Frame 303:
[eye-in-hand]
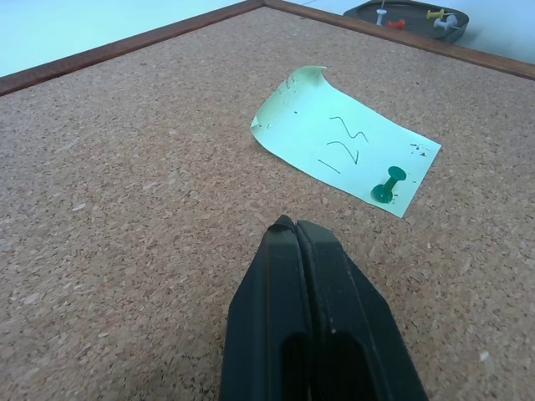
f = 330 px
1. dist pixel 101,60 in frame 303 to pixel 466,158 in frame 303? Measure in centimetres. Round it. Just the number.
21
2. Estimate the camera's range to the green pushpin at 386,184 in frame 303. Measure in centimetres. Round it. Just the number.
12
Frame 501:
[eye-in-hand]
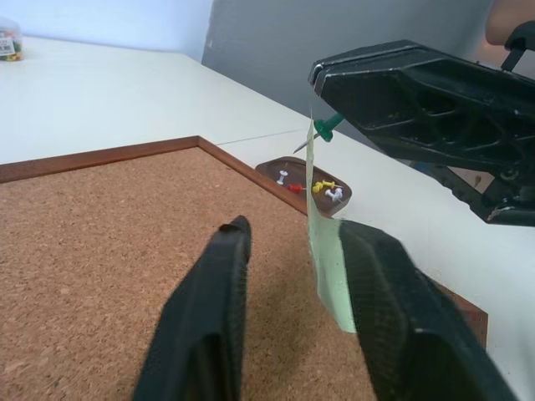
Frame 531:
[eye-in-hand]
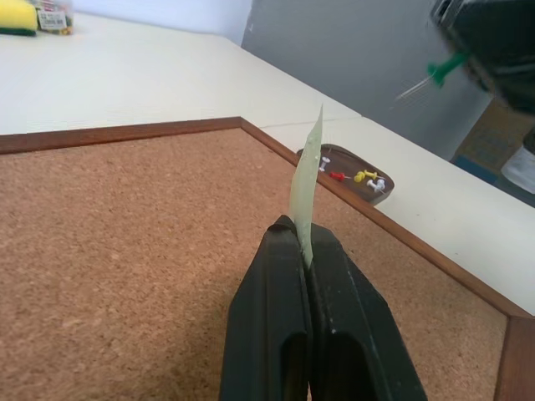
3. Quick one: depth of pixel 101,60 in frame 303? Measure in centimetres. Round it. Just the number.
20
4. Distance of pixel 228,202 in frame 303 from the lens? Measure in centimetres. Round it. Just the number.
12
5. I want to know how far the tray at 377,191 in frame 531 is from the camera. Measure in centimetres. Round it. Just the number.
30
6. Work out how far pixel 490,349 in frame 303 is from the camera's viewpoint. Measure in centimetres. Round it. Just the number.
9
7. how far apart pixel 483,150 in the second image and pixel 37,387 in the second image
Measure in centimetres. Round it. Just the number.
16
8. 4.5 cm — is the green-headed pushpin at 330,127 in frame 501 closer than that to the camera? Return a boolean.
False
